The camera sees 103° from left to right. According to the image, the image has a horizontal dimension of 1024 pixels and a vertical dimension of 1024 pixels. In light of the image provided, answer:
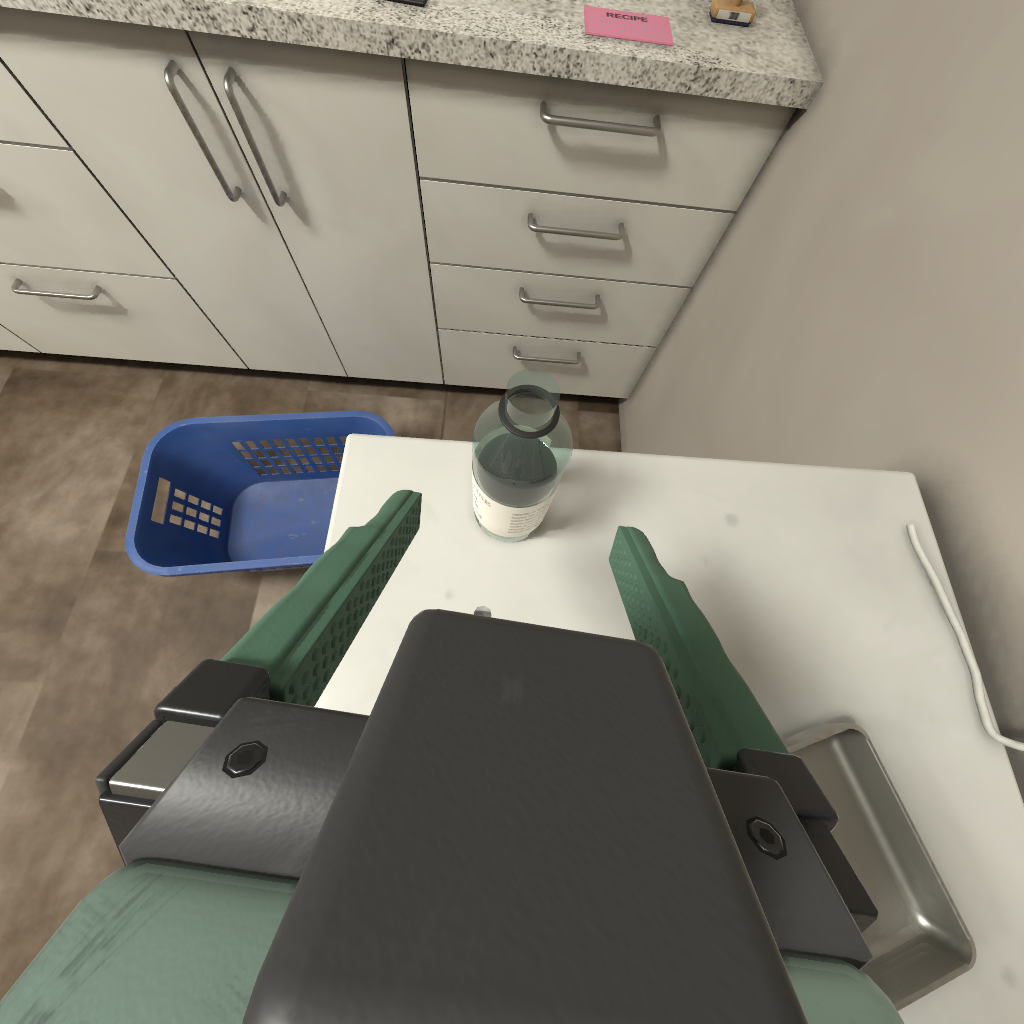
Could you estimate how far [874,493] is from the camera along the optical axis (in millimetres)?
385

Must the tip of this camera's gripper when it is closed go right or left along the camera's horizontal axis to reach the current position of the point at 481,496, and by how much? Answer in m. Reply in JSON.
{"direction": "left", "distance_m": 0.023}

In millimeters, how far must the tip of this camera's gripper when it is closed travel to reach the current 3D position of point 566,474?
207

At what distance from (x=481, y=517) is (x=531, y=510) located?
2.21 inches

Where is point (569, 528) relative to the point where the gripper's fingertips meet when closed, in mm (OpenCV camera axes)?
(48, 8, 181)

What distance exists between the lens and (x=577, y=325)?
1.038 metres

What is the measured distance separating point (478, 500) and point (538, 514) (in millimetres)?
43

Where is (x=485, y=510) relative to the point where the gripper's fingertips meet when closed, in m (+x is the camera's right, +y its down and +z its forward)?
(-0.021, -0.007, 0.117)

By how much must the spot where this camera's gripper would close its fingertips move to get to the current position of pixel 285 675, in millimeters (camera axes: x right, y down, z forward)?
(-45, 24, -93)

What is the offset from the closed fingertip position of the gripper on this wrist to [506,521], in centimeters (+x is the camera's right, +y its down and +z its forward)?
(-0.6, 0.1, 11.7)

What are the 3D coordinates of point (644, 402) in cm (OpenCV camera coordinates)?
(38.8, -32.0, 117.9)

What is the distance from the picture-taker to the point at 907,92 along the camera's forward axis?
17.73 inches

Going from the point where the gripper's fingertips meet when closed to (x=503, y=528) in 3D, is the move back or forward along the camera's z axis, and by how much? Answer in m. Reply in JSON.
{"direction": "forward", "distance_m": 0.133}

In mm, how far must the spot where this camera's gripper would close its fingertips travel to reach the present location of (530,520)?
121

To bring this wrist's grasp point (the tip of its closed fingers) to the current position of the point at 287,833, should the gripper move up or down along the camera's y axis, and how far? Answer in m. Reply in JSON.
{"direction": "down", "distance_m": 0.029}

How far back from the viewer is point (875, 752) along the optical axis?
11.02 inches

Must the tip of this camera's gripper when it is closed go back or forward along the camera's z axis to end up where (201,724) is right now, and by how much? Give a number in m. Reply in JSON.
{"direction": "back", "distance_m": 0.106}

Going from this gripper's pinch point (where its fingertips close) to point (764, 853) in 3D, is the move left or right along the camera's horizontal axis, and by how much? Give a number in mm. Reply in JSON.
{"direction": "right", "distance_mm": 29}

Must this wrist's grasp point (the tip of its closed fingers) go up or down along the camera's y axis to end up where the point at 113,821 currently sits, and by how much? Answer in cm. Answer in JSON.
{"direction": "down", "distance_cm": 3.6}

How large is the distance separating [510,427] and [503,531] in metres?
0.120
